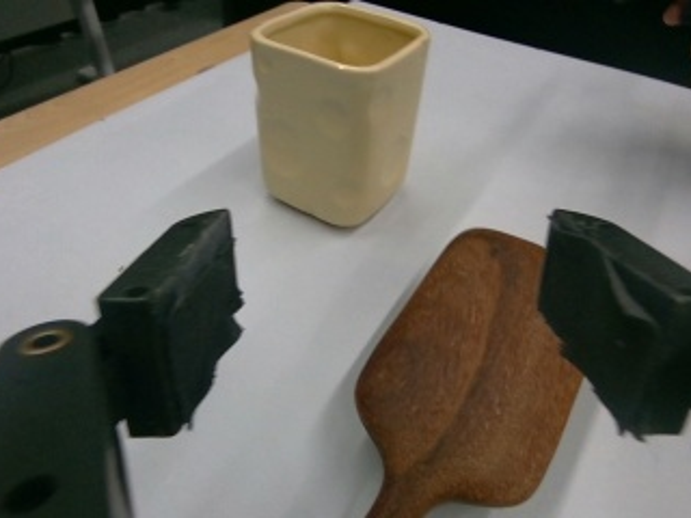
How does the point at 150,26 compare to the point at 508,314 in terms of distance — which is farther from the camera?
the point at 150,26

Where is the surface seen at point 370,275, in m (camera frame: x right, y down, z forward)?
(0.015, 0.010, 0.280)

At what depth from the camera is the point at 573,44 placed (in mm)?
575

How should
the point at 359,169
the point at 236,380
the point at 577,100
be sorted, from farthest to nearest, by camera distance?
the point at 577,100, the point at 359,169, the point at 236,380

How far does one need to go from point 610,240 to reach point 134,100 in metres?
0.456

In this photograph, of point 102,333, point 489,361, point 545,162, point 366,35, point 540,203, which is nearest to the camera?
point 102,333

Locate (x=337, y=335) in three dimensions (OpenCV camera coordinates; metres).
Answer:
(-0.004, 0.041, 0.249)

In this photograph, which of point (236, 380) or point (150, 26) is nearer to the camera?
point (236, 380)

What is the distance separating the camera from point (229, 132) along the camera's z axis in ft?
1.247

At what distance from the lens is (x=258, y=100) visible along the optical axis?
0.266 m

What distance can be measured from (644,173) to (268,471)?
0.362 metres

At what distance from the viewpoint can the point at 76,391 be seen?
2.51 inches

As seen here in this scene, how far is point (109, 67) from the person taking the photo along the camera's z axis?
1.421 metres

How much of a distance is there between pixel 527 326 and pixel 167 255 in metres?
0.162

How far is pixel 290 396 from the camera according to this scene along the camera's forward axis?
22.4cm

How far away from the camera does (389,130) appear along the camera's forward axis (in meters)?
0.267

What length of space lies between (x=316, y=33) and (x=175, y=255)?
0.247 m

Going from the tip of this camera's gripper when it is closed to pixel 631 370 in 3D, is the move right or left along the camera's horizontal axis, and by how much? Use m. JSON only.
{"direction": "right", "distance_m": 0.035}

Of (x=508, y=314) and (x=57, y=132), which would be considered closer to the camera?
(x=508, y=314)

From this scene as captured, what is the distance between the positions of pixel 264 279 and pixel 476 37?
439 mm

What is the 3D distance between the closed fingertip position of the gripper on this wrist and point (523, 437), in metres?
0.103

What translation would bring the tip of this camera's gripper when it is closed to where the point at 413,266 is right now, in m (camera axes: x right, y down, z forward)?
(0.029, -0.002, 0.174)

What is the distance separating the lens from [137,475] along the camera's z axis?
195 millimetres

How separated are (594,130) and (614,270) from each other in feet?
1.286

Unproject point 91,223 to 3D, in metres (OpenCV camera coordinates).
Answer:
(-0.160, -0.023, 0.298)

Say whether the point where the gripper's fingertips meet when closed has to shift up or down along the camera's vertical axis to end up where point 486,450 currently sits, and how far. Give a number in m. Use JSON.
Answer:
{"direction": "down", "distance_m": 0.064}

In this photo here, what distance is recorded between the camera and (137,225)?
29.8 centimetres
